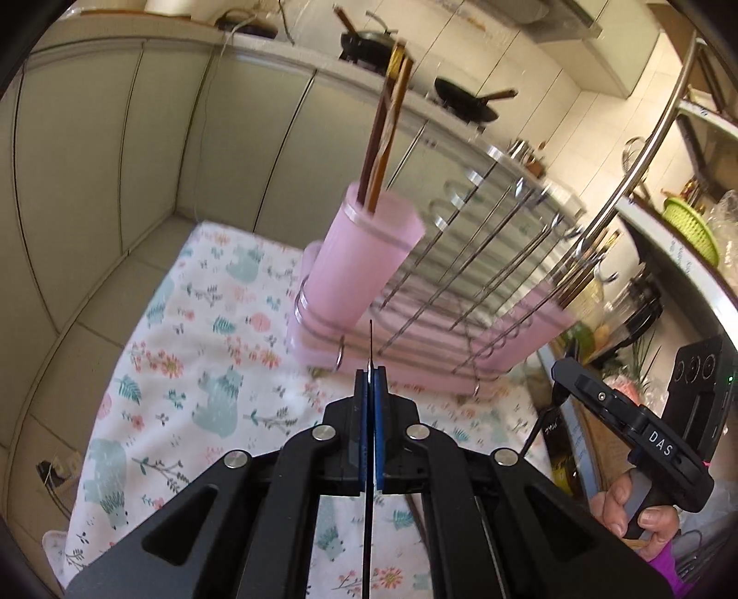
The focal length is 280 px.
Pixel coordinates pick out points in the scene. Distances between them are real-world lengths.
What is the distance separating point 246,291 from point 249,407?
13.0cm

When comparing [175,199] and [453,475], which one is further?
[175,199]

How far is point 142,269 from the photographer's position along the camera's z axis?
71.6 centimetres

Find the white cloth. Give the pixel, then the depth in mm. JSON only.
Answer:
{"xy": [185, 368], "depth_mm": 202}

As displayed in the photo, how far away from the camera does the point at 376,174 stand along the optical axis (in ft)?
0.606

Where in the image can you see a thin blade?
(371, 340)

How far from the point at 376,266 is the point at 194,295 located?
0.187 meters

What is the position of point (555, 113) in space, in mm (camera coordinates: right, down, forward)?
(1057, -1087, 1076)

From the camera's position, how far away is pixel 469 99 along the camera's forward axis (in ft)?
2.717

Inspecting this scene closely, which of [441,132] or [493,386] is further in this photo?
[441,132]

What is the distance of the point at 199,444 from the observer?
0.165m

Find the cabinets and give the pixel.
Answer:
[139, 138]

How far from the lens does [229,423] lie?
191 millimetres

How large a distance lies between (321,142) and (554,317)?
0.858m

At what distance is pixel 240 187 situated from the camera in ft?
2.957

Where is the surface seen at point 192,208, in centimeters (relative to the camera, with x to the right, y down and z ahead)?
(-71.3, -38.5, 93.7)

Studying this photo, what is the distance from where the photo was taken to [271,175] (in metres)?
0.881

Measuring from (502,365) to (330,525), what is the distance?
0.823 ft

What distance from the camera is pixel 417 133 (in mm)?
795

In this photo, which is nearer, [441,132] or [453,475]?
[453,475]
